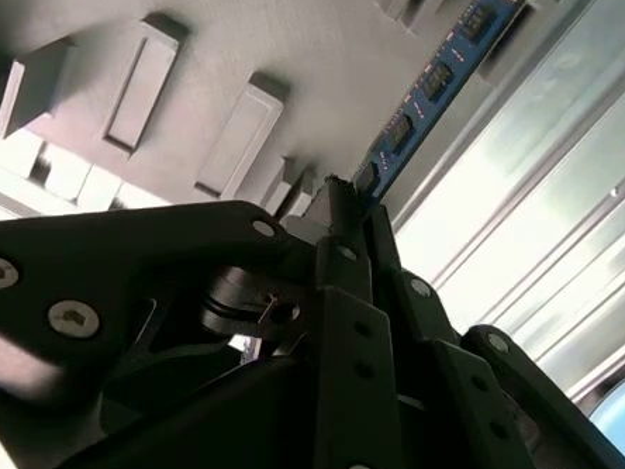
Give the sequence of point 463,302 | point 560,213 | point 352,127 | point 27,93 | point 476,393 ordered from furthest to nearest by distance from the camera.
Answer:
point 463,302 > point 560,213 > point 352,127 > point 27,93 > point 476,393

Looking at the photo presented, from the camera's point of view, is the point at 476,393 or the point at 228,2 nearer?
the point at 476,393

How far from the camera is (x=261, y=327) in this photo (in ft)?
0.370

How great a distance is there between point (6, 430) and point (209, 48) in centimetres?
19.0

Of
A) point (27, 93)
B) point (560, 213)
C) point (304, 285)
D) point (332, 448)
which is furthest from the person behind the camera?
point (560, 213)

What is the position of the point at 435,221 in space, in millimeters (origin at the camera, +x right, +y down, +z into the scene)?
(60, -6, 273)

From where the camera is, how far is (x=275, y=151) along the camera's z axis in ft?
0.824

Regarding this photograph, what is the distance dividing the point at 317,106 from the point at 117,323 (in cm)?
17.9

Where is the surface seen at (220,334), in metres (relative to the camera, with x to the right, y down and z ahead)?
(-0.019, 0.020, 0.111)

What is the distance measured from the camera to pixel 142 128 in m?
0.239

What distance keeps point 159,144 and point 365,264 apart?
155 millimetres

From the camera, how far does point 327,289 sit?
0.103 metres

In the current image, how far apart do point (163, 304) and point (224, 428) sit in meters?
0.035

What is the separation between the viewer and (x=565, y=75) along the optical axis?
9.35 inches

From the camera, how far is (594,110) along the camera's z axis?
0.245 meters

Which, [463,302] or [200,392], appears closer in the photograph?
[200,392]

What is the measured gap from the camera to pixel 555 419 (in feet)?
0.350

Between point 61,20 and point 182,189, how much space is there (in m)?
0.084

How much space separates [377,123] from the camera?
0.801ft

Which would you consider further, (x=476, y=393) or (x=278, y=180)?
(x=278, y=180)

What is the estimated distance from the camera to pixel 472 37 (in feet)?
0.482

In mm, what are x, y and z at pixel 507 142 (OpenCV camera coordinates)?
(88, -41, 253)

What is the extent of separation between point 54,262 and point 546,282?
0.263m
